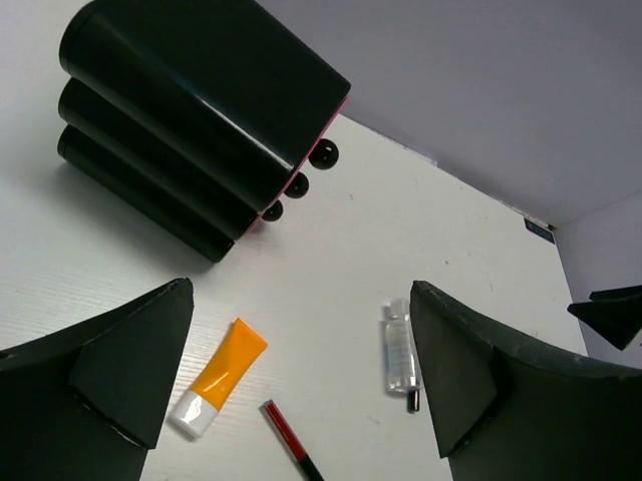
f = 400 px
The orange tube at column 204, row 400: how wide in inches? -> Around 1.3 inches
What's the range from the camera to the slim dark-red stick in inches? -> Around 15.6 inches
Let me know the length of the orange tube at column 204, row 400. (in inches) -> Around 4.5 inches
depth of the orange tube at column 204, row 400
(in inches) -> Around 14.5 inches
